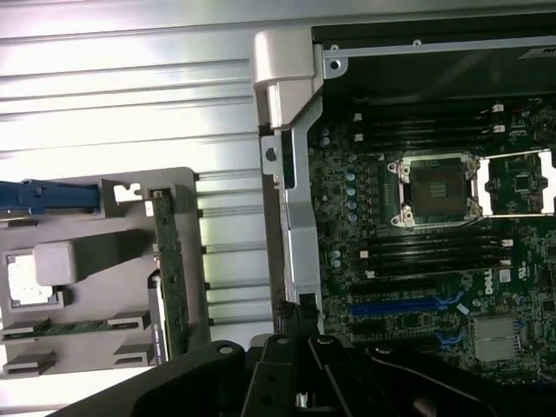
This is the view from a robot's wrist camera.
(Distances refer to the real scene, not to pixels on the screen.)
point-to-point distance pixel (85,69)–pixel (499,24) ... 381 millimetres.
additional distance pixel (157,60) beyond pixel (285,401) ... 292 millimetres.
farther from camera (pixel (499,24) vs pixel (47,125)) ... Pixel (47,125).
pixel (85,69) range from camera ... 366 millimetres.
pixel (474,142) camera distance ... 351 millimetres.
